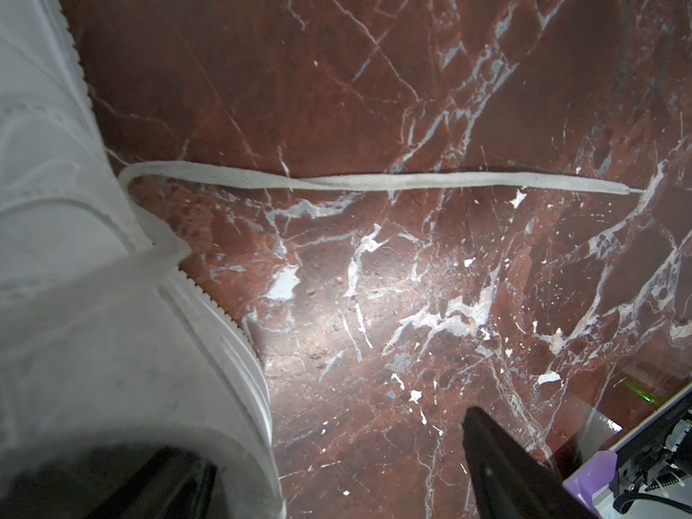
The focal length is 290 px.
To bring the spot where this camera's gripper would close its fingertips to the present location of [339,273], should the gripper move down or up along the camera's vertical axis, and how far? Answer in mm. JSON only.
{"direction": "up", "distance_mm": 43}

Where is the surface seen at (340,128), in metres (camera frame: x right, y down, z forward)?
(-0.003, -0.060, 0.143)

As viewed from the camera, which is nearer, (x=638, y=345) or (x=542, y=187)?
(x=542, y=187)

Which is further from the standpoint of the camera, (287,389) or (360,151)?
(287,389)

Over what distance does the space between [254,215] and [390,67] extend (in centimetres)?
9.5

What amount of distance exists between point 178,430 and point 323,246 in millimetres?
100

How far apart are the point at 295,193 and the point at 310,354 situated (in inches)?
3.42

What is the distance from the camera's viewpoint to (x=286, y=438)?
18.1 centimetres

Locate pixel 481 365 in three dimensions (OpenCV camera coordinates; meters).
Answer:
(0.102, 0.075, 0.222)

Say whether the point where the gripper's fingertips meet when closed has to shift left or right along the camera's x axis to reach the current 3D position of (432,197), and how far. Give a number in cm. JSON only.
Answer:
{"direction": "right", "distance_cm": 5.3}

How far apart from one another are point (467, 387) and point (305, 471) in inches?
5.12

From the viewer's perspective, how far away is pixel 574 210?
0.21 m

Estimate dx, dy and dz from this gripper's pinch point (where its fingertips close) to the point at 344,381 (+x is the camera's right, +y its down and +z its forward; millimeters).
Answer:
(1, 22, 90)

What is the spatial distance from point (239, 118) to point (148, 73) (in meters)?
0.04

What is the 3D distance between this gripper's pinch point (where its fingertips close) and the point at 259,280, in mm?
81

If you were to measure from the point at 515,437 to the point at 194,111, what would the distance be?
0.33 m

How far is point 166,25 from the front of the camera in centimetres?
11.2

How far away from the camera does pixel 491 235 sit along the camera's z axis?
0.19m

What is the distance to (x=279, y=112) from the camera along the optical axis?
0.435ft

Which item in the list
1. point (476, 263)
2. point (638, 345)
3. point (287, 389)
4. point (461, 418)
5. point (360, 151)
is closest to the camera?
point (360, 151)

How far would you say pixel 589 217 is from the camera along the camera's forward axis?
217 millimetres

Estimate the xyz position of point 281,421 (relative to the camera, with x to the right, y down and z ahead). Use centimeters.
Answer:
(-3.9, 9.2, 17.6)

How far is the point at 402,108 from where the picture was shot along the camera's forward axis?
0.495 feet

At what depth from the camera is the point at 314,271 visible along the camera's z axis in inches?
6.24

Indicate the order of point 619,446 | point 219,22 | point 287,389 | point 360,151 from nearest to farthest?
point 219,22 → point 360,151 → point 287,389 → point 619,446

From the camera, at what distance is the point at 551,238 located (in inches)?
8.27

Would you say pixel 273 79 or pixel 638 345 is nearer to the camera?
pixel 273 79
